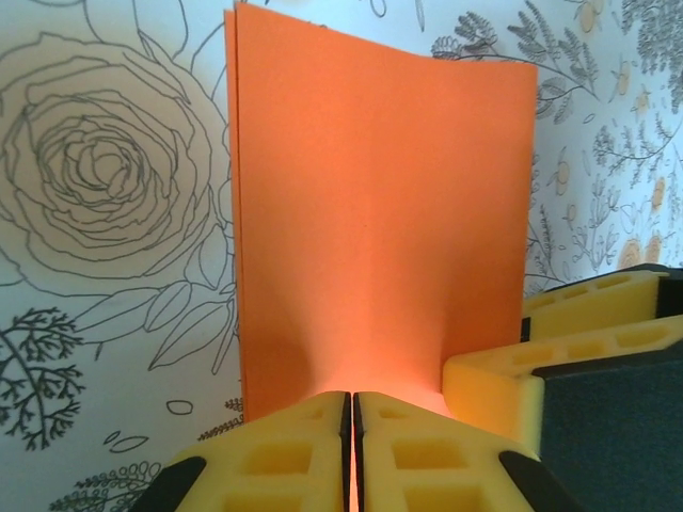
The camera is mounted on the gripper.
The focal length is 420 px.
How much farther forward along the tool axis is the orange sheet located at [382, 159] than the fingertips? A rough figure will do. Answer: About 3 centimeters.
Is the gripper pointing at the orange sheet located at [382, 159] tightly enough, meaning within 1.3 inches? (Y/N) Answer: N.
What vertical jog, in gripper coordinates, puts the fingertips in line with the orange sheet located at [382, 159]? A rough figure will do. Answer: Up 5 centimeters.
